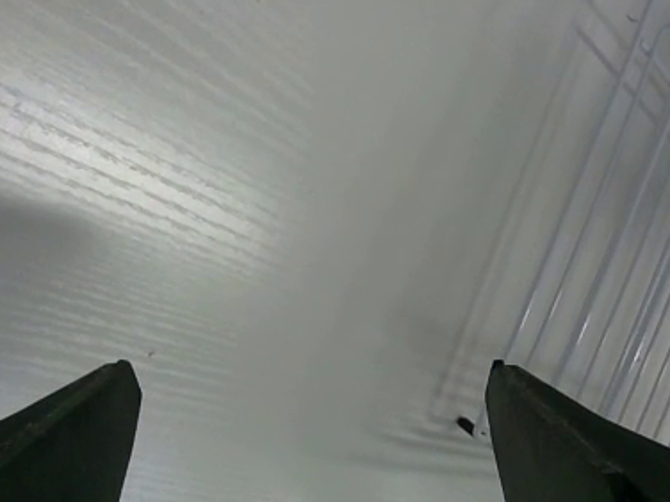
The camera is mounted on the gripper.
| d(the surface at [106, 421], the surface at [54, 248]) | 7.7 centimetres |
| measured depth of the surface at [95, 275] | 19.8 centimetres |
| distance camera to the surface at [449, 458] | 33.2 centimetres |
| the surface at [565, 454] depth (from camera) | 9.7 centimetres |
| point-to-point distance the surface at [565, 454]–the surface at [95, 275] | 14.4 centimetres |
